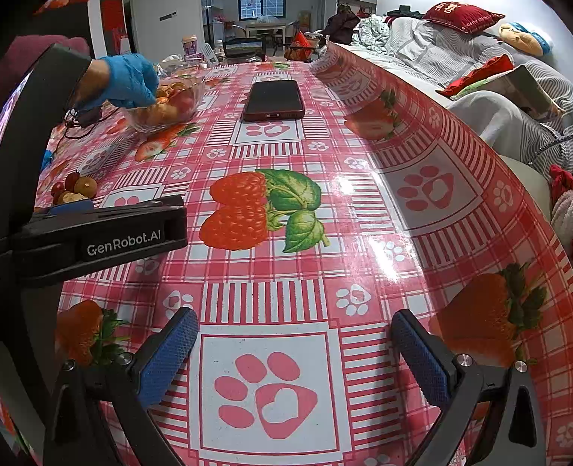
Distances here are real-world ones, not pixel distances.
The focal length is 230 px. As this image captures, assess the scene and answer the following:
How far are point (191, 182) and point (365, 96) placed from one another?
24.9 centimetres

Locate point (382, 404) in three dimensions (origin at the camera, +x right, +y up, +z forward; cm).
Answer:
(4.5, -8.0, 8.0)

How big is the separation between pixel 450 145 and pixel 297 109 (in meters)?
0.18

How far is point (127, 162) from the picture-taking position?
21.5 cm

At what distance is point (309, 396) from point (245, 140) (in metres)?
0.22

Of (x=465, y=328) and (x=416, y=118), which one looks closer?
(x=465, y=328)

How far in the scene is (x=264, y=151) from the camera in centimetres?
20.6

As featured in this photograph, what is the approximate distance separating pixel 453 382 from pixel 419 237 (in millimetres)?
103

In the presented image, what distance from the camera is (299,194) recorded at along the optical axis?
166 millimetres

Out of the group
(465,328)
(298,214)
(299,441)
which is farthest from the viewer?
(298,214)

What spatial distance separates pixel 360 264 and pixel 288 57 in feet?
8.15

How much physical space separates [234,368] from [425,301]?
109 millimetres

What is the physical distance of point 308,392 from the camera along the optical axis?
0.09m

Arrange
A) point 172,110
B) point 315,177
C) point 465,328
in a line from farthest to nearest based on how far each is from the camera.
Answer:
point 172,110 > point 315,177 > point 465,328

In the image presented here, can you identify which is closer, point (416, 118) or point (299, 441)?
point (299, 441)

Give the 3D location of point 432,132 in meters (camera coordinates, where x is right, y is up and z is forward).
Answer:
(0.122, 0.087, 0.155)

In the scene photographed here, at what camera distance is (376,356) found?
0.10 meters

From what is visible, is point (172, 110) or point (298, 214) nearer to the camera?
point (298, 214)

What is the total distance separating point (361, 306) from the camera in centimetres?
11.3

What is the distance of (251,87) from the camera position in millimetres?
353

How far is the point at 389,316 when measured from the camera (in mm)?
108

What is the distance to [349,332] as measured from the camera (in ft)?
0.34

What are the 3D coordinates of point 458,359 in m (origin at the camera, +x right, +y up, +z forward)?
(0.062, -0.045, 0.057)
